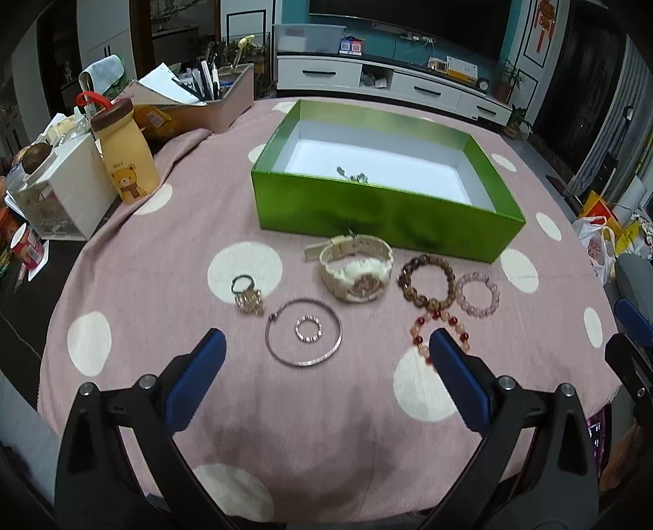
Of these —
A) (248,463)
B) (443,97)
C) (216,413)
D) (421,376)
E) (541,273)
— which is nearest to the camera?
(248,463)

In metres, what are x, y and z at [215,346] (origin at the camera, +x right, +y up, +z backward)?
(-0.049, -0.039, -0.098)

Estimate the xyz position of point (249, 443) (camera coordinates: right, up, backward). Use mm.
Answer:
(-56, -134, -139)

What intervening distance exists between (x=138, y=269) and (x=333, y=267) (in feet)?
0.682

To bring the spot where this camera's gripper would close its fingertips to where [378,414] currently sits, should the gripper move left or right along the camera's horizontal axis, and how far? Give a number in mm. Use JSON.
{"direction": "right", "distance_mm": 40}

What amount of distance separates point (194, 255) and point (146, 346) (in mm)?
104

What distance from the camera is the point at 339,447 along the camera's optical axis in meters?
0.143

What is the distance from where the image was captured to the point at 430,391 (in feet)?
0.562

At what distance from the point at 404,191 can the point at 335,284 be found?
0.096 m

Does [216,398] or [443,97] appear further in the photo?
[443,97]

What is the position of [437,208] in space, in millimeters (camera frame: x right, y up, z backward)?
(99, 45, -204)

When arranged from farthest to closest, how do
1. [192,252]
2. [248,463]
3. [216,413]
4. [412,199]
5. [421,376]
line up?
[192,252]
[412,199]
[421,376]
[216,413]
[248,463]

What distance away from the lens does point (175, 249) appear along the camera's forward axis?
232mm

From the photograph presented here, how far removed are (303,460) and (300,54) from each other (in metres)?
1.955

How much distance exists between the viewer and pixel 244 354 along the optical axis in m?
0.180

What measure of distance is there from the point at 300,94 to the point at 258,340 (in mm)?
1930

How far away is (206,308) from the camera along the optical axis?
199 millimetres

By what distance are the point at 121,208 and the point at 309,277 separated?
281mm

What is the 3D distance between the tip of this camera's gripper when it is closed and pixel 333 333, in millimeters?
73

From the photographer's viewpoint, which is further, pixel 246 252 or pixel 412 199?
pixel 246 252

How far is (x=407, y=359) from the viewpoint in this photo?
0.188m

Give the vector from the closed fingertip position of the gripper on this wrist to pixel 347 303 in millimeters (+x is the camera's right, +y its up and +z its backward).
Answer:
(19, -4, -85)

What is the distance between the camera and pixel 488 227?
0.693 feet

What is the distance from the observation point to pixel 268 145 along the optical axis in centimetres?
22.6

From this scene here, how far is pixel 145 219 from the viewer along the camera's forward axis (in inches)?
9.94

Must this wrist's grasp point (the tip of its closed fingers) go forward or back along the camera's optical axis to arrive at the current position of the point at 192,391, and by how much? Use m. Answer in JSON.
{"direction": "back", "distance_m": 0.059}

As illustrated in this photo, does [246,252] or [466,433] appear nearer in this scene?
[466,433]
